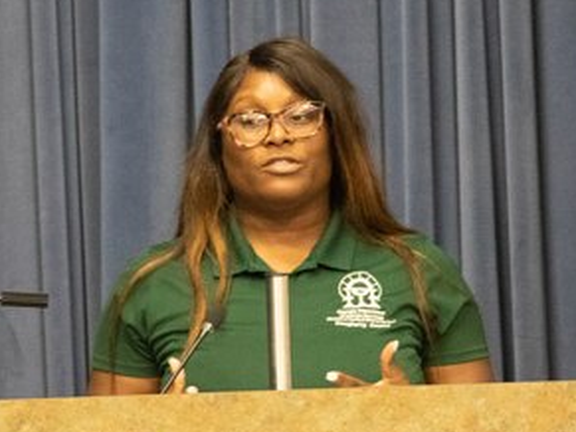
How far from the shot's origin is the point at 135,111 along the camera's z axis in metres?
11.6

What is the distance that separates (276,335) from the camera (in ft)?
24.2

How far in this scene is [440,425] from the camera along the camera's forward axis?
265 inches

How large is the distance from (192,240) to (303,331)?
47 cm

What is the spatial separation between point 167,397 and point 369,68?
4760mm

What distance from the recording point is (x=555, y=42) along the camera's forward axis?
11.2m

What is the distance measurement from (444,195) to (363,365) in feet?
11.3

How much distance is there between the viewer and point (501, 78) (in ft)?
37.3

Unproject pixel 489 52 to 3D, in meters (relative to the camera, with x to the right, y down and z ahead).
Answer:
(0.56, -0.45, 11.45)

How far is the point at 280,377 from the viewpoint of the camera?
726cm

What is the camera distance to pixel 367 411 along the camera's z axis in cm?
674

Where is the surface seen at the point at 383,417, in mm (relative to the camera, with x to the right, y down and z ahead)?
(155, 327, 6740)

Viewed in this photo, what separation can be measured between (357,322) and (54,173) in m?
3.64

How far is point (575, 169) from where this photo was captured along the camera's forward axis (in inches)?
440

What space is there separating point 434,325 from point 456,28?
3129mm

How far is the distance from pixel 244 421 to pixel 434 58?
15.9 ft

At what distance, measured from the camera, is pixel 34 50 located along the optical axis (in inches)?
462

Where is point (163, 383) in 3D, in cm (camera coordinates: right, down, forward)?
(-25, 33, 824)
